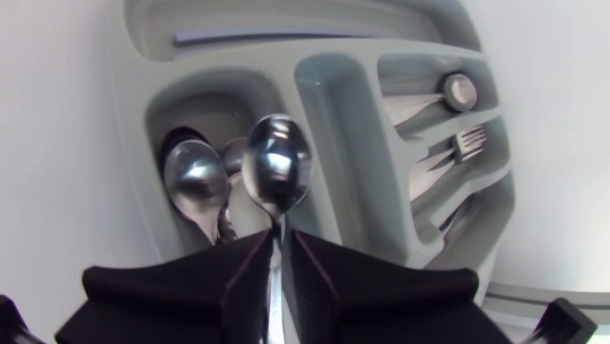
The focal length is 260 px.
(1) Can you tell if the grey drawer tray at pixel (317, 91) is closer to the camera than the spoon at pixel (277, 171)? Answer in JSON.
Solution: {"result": false}
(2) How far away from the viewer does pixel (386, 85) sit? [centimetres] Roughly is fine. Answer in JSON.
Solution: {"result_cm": 19}
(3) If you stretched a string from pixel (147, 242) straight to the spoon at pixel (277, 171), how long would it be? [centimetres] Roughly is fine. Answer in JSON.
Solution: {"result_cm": 8}
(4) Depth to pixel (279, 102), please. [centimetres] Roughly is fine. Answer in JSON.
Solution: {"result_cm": 11}
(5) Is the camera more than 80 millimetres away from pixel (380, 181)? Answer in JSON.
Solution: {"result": true}
